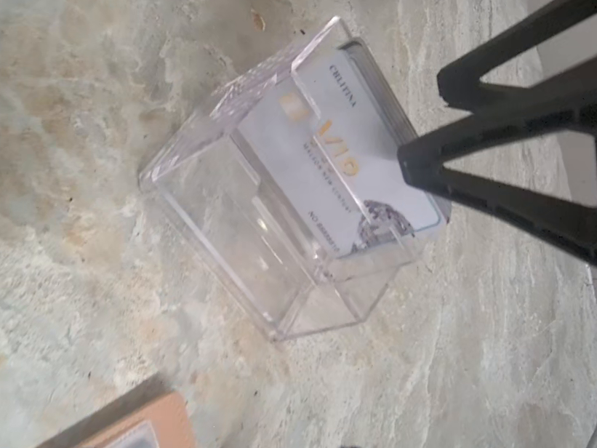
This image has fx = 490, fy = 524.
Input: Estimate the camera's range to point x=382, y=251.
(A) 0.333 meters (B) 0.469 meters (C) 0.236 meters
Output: (C)
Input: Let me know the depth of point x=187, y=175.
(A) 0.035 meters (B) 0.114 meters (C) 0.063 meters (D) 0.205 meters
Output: (D)
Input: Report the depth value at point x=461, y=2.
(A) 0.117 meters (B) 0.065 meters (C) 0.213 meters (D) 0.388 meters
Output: (D)
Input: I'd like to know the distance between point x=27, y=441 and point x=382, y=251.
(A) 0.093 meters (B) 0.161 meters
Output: (B)
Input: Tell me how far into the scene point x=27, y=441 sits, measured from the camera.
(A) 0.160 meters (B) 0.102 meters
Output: (A)
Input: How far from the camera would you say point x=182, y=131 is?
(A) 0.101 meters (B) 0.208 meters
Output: (B)
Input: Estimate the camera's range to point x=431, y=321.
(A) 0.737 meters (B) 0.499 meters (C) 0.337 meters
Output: (C)
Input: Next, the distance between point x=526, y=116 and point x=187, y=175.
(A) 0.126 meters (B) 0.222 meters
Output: (A)
